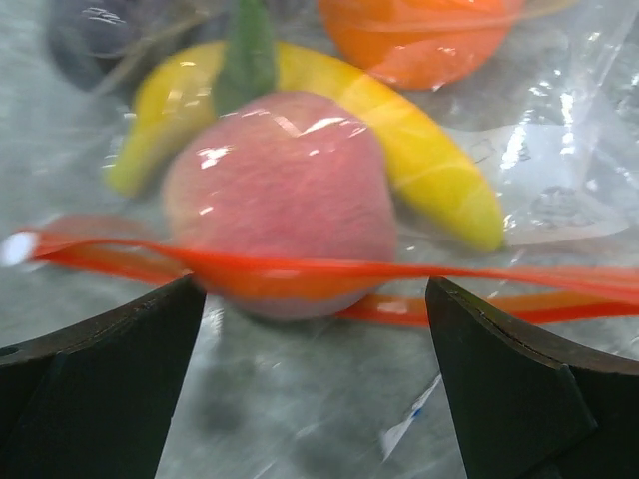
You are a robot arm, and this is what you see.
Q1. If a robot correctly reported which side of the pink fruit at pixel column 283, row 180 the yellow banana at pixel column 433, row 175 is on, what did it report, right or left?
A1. right

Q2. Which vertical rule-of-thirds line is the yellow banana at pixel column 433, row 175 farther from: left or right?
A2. left

